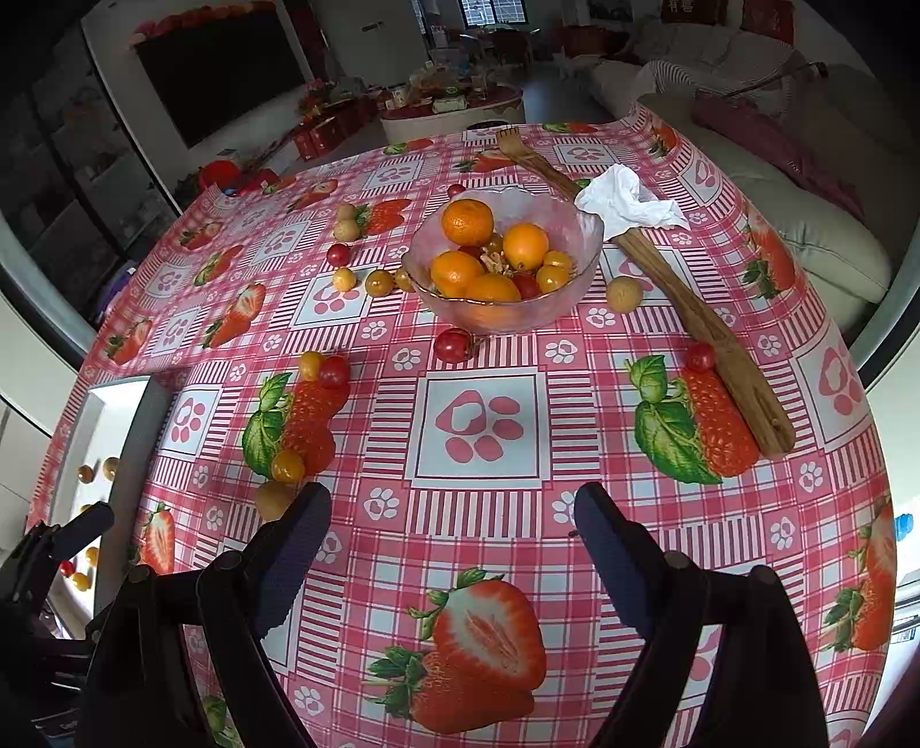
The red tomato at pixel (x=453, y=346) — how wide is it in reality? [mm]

approx. 25 millimetres

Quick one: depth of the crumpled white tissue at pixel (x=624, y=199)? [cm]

approx. 22.5 centimetres

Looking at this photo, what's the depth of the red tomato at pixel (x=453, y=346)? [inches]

approx. 8.0 inches

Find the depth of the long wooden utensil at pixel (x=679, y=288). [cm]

approx. 20.1 centimetres

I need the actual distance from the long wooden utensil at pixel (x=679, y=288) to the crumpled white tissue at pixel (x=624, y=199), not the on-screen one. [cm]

approx. 8.7 centimetres

